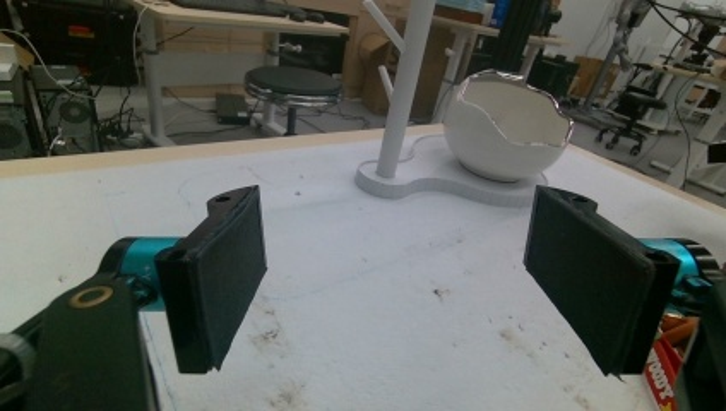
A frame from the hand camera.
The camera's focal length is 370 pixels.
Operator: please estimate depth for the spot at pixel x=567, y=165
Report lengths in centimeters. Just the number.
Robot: 56.1
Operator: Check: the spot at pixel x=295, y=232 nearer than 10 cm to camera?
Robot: no
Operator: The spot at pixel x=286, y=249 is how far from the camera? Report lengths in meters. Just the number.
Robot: 0.272
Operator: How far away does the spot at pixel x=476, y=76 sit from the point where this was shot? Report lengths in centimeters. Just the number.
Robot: 42.0
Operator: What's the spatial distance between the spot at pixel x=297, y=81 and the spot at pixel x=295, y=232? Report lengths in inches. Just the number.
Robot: 38.2
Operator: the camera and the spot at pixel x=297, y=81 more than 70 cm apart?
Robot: yes
